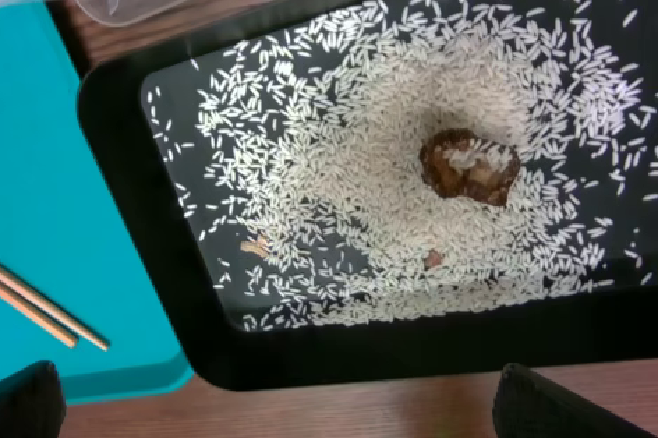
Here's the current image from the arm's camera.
Euclidean distance, fingertips → the black tray at pixel <653, 321>?
A: 22 cm
B: 53 cm
C: 34 cm
D: 14 cm
Answer: A
